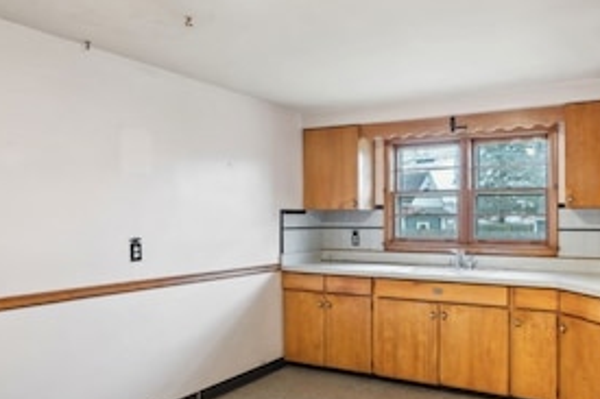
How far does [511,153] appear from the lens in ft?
11.9

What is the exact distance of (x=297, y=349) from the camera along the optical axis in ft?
13.5

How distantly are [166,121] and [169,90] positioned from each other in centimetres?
20

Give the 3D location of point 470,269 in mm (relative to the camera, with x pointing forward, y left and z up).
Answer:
(3617, -1328, -541)

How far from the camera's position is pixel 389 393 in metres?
3.38

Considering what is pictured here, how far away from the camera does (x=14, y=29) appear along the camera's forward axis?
281 centimetres

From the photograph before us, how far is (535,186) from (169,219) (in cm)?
256

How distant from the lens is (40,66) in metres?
2.89

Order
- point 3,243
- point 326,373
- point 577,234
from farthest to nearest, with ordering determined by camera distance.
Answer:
point 326,373 > point 577,234 > point 3,243

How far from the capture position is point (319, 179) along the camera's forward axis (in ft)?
14.4

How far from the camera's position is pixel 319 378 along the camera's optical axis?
12.6ft

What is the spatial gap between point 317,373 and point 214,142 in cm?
191

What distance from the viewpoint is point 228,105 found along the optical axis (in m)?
3.87

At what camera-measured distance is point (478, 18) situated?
2.29 metres

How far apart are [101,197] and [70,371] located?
0.94 m

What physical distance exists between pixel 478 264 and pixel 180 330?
217 centimetres

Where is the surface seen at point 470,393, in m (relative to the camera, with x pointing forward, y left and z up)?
(3.21, -1.19, -1.34)

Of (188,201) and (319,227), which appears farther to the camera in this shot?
(319,227)

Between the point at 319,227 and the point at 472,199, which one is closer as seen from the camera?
the point at 472,199

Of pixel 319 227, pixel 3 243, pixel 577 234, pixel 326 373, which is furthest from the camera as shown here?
pixel 319 227

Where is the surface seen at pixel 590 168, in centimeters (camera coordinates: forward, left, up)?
(303, -195, 20)

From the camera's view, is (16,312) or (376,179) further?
(376,179)

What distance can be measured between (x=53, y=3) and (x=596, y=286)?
3.03 meters
